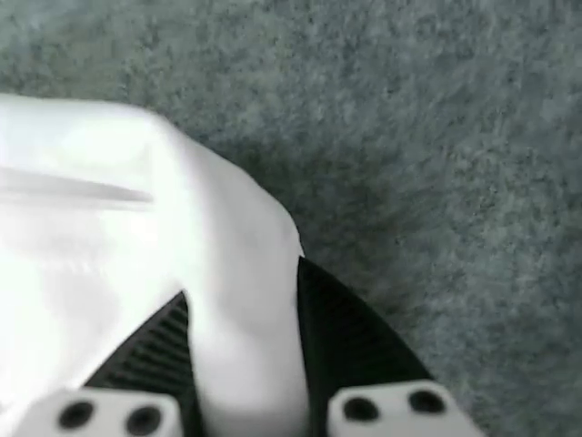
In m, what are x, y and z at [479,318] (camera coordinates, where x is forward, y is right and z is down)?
(0.137, 0.064, 0.035)

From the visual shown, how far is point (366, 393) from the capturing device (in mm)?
77

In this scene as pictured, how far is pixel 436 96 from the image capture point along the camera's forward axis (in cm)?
12.0

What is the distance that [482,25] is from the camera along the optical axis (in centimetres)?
11.5

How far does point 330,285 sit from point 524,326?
0.235ft

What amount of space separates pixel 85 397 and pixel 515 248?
123 mm

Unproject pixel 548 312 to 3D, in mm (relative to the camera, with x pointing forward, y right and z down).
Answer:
(134, 85, 32)

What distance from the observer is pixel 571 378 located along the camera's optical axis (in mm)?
139

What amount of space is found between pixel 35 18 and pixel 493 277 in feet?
0.53

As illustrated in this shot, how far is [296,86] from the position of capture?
12.2 centimetres

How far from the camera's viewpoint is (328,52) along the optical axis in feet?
0.39

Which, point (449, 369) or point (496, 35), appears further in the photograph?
point (449, 369)

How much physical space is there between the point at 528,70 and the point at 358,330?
88mm

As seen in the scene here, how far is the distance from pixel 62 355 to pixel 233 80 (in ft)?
0.34

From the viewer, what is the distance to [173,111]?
12.6 centimetres

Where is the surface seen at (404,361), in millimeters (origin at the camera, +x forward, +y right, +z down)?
(86, 25, 31)

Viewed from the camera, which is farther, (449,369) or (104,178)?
(449,369)

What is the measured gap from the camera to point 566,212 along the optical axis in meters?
0.13

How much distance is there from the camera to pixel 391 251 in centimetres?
13.4

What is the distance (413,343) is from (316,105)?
8.6 centimetres
